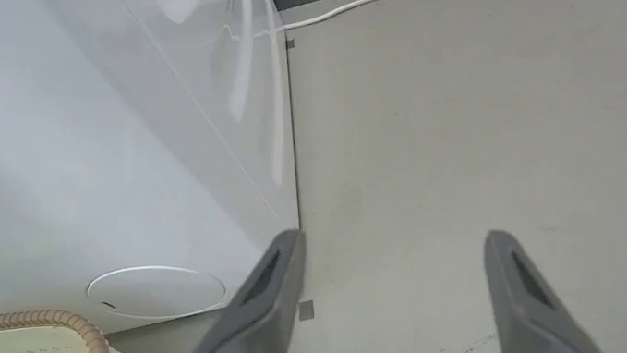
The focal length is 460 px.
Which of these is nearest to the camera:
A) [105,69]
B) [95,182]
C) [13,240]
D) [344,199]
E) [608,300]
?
[105,69]

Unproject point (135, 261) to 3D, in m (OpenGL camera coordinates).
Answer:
(-0.138, -0.067, -0.372)

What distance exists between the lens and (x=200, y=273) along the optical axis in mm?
397

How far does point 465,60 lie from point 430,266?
30.8 cm

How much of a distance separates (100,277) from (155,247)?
0.218 ft

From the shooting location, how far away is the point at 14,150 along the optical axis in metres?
0.271

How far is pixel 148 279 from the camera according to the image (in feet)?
1.295

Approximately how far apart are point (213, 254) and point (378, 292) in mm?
174

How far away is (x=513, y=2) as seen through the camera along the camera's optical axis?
25.29 inches

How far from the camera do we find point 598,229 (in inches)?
16.43

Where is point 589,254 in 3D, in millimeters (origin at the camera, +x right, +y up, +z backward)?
(272, -75, -405)

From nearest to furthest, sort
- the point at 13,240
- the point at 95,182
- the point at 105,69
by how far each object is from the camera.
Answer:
1. the point at 105,69
2. the point at 95,182
3. the point at 13,240

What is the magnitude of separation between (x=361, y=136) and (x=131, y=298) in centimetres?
32.2

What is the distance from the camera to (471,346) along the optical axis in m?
0.391

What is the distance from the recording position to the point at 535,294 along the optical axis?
0.085 meters

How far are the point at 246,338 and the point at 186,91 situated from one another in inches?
10.09

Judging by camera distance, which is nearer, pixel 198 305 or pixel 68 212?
pixel 68 212

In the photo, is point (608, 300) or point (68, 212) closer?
point (68, 212)

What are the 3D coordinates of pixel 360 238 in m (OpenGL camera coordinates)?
(0.053, -0.069, -0.496)

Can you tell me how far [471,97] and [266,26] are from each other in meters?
0.295

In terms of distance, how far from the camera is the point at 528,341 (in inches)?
2.96

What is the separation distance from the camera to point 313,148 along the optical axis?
598 millimetres
